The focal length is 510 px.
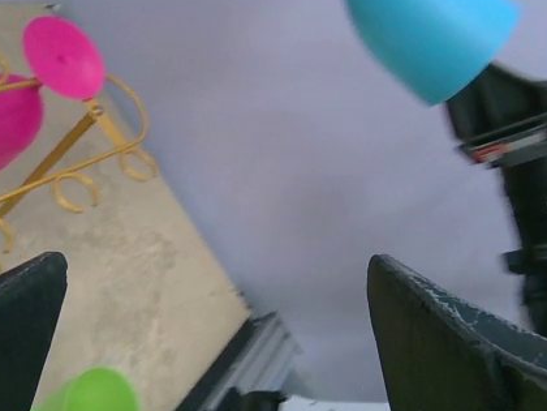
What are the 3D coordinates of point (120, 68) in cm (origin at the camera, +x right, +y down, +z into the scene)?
(-29.6, -26.4, 94.8)

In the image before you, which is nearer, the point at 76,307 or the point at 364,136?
the point at 76,307

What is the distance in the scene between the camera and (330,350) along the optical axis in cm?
98.6

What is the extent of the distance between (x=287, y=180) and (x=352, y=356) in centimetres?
35.6

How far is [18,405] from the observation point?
4.56 inches

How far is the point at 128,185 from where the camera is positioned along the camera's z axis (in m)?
0.869

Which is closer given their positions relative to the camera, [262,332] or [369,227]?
[369,227]

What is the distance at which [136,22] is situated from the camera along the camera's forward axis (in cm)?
90.4

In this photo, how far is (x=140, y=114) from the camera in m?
0.959

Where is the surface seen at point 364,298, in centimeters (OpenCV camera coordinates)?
(15.8, 16.2, 91.5)

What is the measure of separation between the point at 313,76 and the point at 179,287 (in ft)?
1.364

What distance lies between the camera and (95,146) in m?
0.850

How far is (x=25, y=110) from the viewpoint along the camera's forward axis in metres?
0.438

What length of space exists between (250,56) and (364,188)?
29.0 centimetres

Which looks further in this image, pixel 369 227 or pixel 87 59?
pixel 369 227

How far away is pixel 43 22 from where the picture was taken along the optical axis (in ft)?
1.297

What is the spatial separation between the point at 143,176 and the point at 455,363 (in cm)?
84.1

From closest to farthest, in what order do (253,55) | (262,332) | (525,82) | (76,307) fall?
1. (525,82)
2. (76,307)
3. (253,55)
4. (262,332)

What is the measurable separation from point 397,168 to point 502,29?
0.507 metres

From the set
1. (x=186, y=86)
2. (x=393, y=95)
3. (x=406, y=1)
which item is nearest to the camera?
(x=406, y=1)

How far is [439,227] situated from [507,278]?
0.124 meters

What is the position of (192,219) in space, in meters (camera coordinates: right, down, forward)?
(-0.162, 0.027, 1.000)

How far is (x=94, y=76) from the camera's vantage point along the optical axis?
42.3 centimetres
